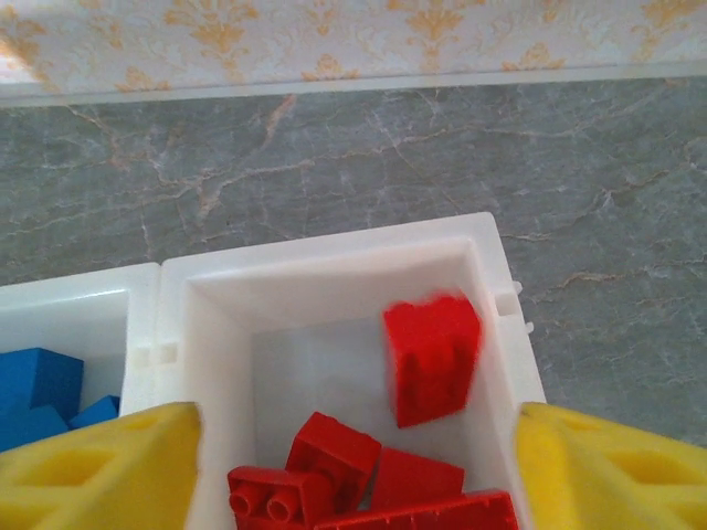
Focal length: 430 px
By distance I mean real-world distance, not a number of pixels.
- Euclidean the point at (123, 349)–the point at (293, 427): 91 mm.
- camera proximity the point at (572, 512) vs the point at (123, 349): The point at (572, 512).
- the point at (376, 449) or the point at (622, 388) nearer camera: The point at (376, 449).
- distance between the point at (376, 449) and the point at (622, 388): 121 mm.
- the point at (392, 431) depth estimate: 196 mm.
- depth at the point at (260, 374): 211 mm.
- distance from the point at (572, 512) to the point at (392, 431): 131 mm.
